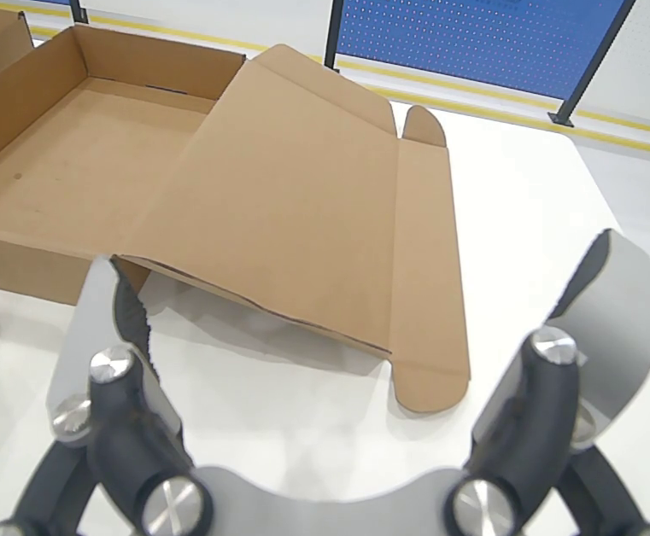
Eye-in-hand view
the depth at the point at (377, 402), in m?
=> From the lens, the point at (377, 402) is about 0.294 m away.
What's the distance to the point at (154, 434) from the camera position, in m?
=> The point at (154, 434) appears at a camera distance of 0.077 m.
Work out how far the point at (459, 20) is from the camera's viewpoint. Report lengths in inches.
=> Looking through the camera, the point at (459, 20) is about 81.9 in away.
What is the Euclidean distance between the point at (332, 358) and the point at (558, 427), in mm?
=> Measured in 3D, the distance from the point at (332, 358) to the point at (558, 427) is 245 mm.
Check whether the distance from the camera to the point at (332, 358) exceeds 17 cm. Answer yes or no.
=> yes
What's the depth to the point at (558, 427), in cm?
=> From the lens, the point at (558, 427) is about 7.0 cm away.
